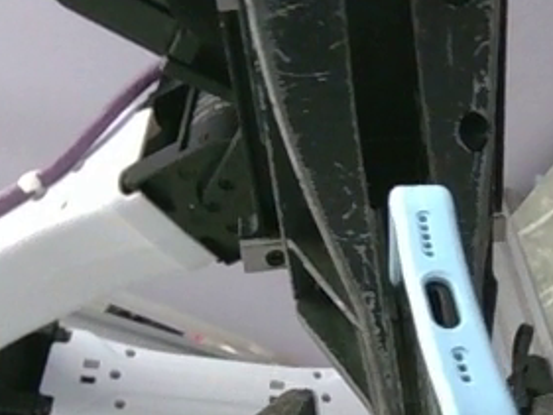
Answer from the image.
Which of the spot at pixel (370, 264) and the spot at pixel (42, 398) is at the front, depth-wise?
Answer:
The spot at pixel (370, 264)
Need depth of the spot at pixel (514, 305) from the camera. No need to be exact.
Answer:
27 inches
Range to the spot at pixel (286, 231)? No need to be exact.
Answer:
9 inches
